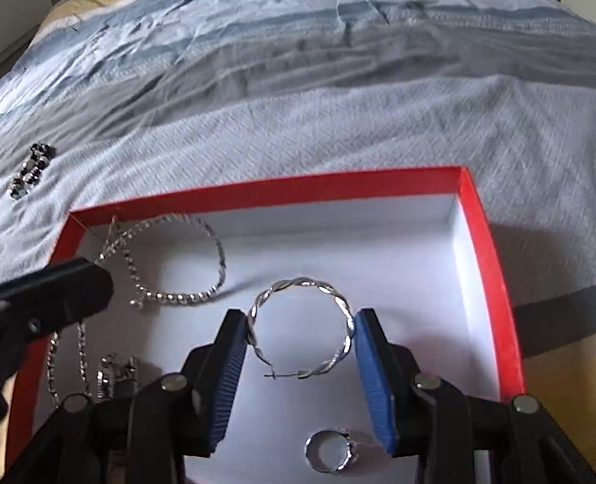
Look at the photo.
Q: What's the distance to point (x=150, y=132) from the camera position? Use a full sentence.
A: Point (x=150, y=132) sits 25.9 centimeters from the camera.
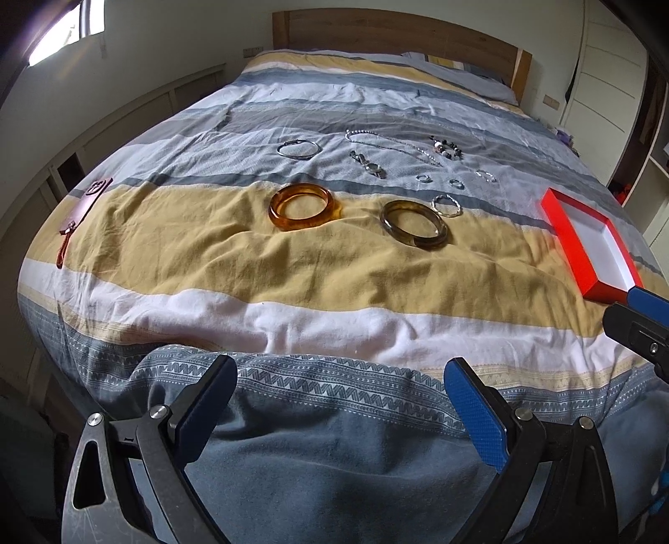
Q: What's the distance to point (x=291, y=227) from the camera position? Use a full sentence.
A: Point (x=291, y=227) sits 26.1 centimeters from the camera.
